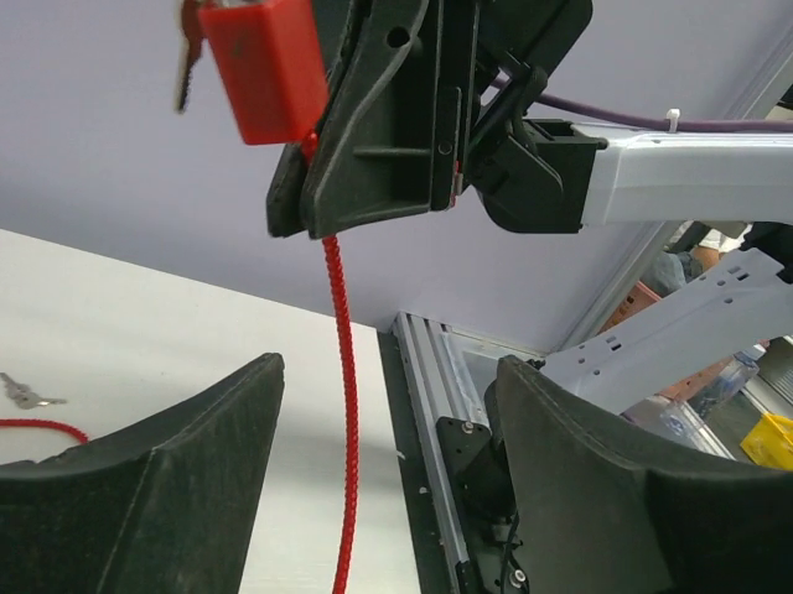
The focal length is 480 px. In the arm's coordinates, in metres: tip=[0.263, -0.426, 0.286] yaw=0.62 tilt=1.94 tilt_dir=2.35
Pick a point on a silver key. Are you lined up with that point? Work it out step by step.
Silver key: at (20, 392)
Spot straight below the gripper: below the picture
Offset right in the picture ≈ -0.213 m
Offset up in the picture ≈ 0.183 m
Picture right, in the arm's axes = (cos(yaw), sin(yaw)) = (cos(0.62), sin(0.62)) = (0.814, 0.581)
Picture up, in the arm's axes = (-sin(yaw), cos(yaw)) = (-0.581, 0.814)
Move = offset right · picture right + offset up · picture up = -0.213 · (0.814, 0.581) + 0.183 · (-0.581, 0.814) = (-0.280, 0.025) m
New position = tip + move = (0.263, -0.426) + (-0.280, 0.025) = (-0.017, -0.401) m
Distance to move = √((-0.280)² + 0.025²) = 0.281 m
Lined up (within 0.02 m)? 0.281 ≥ 0.02, so no
